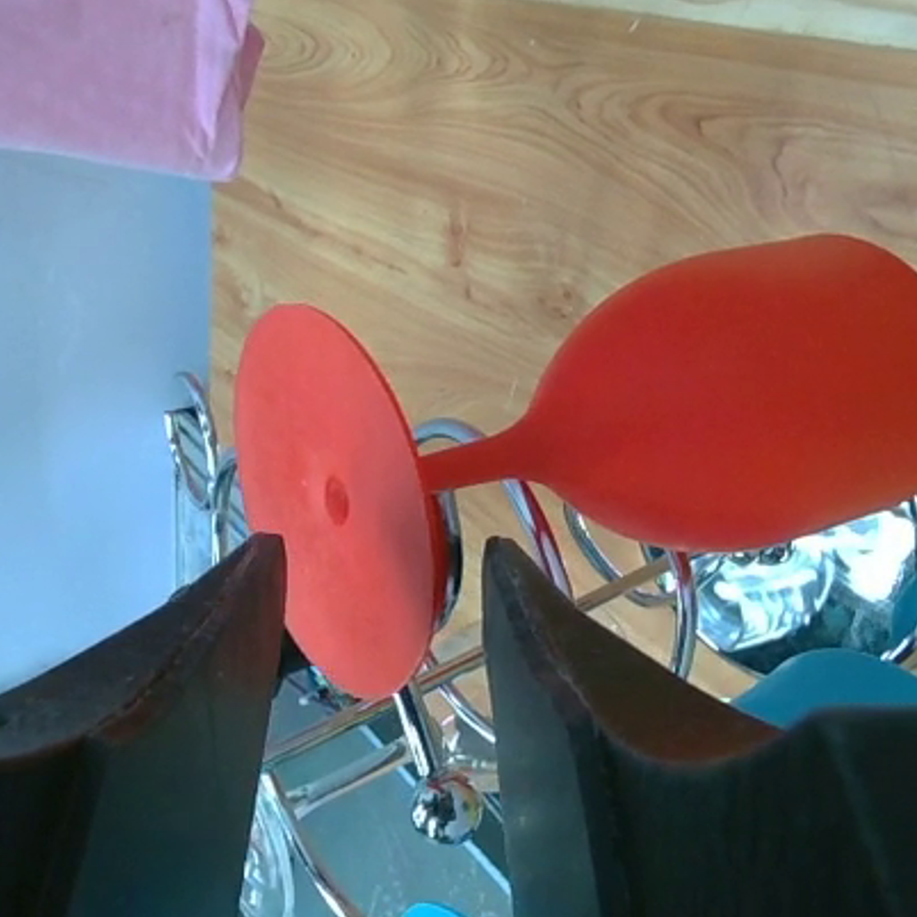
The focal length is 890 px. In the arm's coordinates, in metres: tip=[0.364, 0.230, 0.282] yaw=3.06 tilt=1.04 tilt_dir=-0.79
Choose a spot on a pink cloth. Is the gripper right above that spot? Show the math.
Pink cloth: at (3, 23)
Spot straight below the gripper: (663, 476)
Offset right in the image ~ -0.234 m
Offset up in the image ~ 0.116 m
Image right, in the arm's axes = (cos(yaw), sin(yaw)) = (cos(3.06), sin(3.06)) = (-0.997, 0.082)
Image up, in the arm's axes = (-sin(yaw), cos(yaw)) = (-0.082, -0.997)
Move = offset right * image right + offset up * image up = -0.234 * (-0.997, 0.082) + 0.116 * (-0.082, -0.997) = (0.224, -0.135) m
New position = tip + move = (0.364, 0.230) + (0.224, -0.135) = (0.588, 0.095) m
Distance to move = sqrt(0.224**2 + (-0.135)**2) = 0.262 m
Lined up (within 0.02 m)? 0.262 >= 0.02, so no
